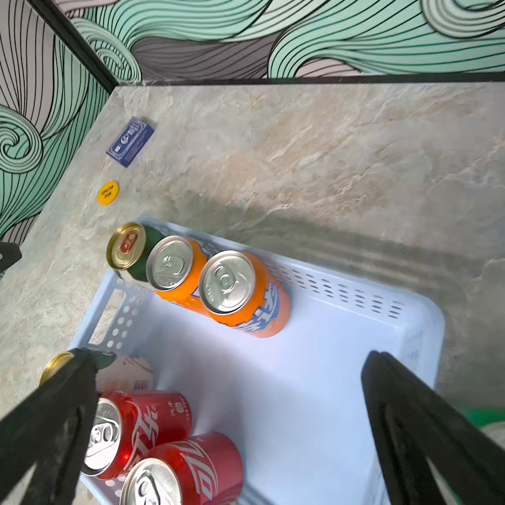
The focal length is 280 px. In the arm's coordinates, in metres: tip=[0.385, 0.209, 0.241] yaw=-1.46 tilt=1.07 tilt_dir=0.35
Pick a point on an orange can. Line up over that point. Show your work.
Orange can: pixel (175, 261)
Spot straight below the gripper: (318, 431)
Gap right in the image ≈ -0.098 m
Gap up in the image ≈ 0.131 m
Image right, in the arm's axes = (cos(yaw), sin(yaw)) = (cos(-1.46), sin(-1.46)) = (0.111, -0.994)
Image up, in the arm's axes = (-sin(yaw), cos(yaw)) = (0.994, 0.111)
Move = gap right * image right + gap up * image up = -0.098 * (0.111, -0.994) + 0.131 * (0.994, 0.111) = (0.119, 0.112) m
New position = tip + move = (0.385, 0.209) + (0.119, 0.112) = (0.504, 0.321) m
Distance to move = sqrt(0.119^2 + 0.112^2) = 0.163 m
Lined up to begin with (within 0.02 m)? 0.163 >= 0.02, so no
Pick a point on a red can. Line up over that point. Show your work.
Red can: pixel (190, 472)
Spot straight below the gripper: (318, 431)
Gap right in the image ≈ -0.093 m
Gap up in the image ≈ -0.028 m
Image right, in the arm's axes = (cos(yaw), sin(yaw)) = (cos(-1.46), sin(-1.46)) = (0.111, -0.994)
Image up, in the arm's axes = (-sin(yaw), cos(yaw)) = (0.994, 0.111)
Move = gap right * image right + gap up * image up = -0.093 * (0.111, -0.994) + (-0.028) * (0.994, 0.111) = (-0.038, 0.089) m
New position = tip + move = (0.385, 0.209) + (-0.038, 0.089) = (0.347, 0.298) m
Distance to move = sqrt((-0.038)^2 + 0.089^2) = 0.097 m
Lined up to begin with (within 0.02 m)? 0.097 >= 0.02, so no
